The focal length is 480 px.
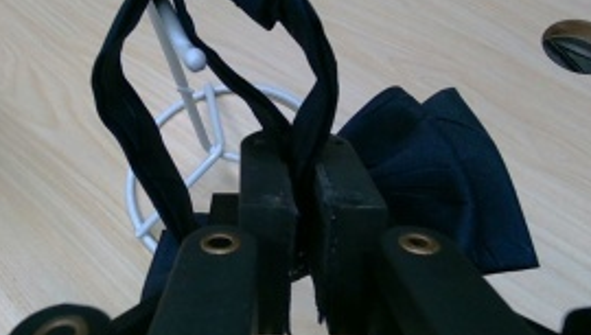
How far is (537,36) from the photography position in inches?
13.53

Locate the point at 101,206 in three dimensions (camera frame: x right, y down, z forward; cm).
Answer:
(-12.5, 2.5, 29.7)

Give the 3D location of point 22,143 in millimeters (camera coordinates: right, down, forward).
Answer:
(-196, -17, 322)

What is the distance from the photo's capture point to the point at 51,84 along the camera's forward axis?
0.35m

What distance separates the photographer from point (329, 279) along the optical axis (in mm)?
82

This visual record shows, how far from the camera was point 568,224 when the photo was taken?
28.2cm

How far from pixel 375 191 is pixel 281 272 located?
0.070 feet

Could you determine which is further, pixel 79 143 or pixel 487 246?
pixel 79 143

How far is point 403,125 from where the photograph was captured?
120 mm

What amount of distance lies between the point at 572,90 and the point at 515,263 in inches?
10.12

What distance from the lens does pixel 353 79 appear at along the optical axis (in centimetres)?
33.3

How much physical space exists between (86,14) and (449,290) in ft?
1.30

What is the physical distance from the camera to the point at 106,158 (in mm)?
313

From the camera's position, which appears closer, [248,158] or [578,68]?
[248,158]

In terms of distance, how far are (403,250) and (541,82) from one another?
29.9 centimetres

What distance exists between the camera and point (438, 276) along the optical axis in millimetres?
67

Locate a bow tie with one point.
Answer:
(443, 178)

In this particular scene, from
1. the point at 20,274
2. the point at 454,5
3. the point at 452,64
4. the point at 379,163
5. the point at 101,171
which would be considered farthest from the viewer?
the point at 454,5
